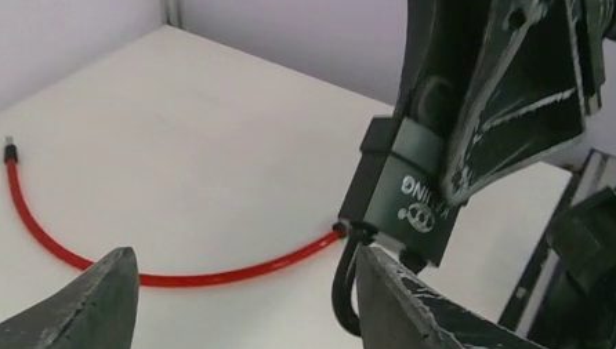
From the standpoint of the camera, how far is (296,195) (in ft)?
2.363

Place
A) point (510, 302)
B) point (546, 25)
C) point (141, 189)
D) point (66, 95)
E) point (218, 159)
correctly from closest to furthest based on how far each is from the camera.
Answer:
point (546, 25) → point (510, 302) → point (141, 189) → point (218, 159) → point (66, 95)

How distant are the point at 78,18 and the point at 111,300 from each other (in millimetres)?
883

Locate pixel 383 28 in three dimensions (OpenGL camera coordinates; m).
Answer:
(0.108, 0.215, -0.891)

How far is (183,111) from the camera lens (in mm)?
841

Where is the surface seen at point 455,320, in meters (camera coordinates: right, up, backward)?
(0.023, -0.024, -0.098)

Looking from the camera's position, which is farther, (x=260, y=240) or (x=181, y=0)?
(x=181, y=0)

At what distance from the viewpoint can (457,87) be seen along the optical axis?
0.268 m

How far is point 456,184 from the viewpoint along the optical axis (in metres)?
0.250

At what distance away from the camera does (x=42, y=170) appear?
722 mm

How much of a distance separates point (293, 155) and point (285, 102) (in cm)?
12.3

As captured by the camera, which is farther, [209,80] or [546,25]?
[209,80]

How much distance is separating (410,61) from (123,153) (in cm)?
55.6

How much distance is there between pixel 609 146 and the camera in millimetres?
818

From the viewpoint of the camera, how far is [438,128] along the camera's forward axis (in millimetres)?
259

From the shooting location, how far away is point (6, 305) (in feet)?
1.850

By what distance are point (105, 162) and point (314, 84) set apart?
0.343 m

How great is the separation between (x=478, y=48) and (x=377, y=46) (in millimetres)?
655

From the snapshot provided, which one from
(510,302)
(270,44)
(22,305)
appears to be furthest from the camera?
(270,44)

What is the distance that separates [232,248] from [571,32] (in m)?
0.452

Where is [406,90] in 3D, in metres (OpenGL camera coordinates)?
(0.044, 0.038, -0.274)

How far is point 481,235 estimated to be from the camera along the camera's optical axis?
690 mm
